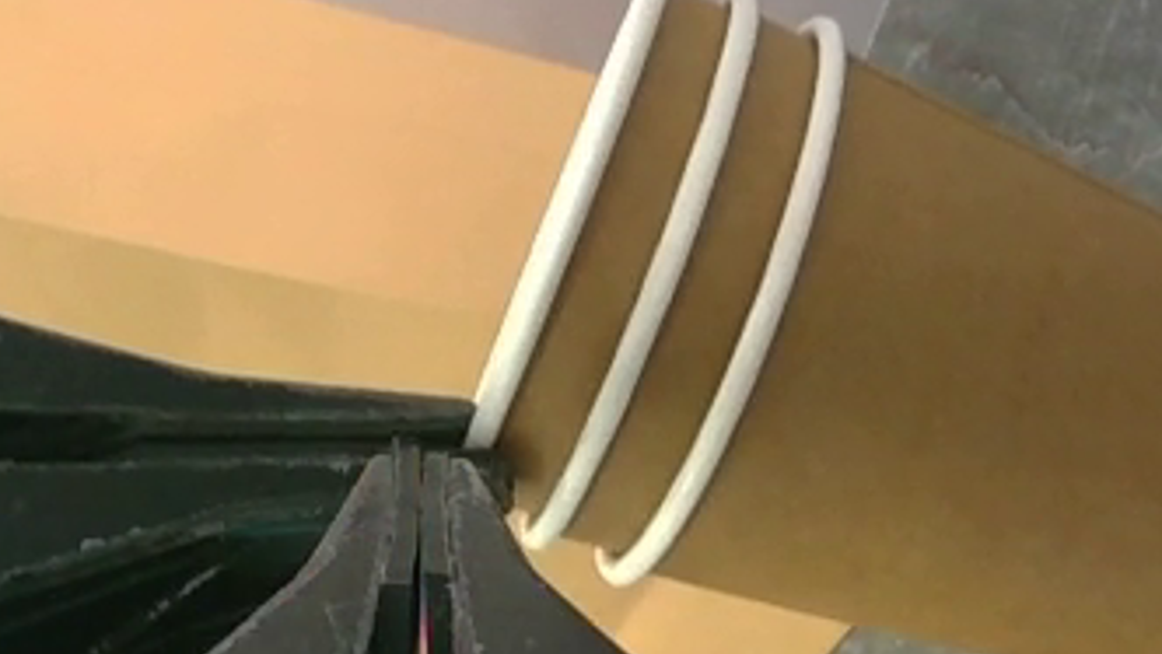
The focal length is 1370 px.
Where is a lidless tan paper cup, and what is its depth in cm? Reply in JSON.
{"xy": [1002, 414], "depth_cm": 16.9}
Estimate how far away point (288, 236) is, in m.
0.292
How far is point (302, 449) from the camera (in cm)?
16.5
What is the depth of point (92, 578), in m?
0.151
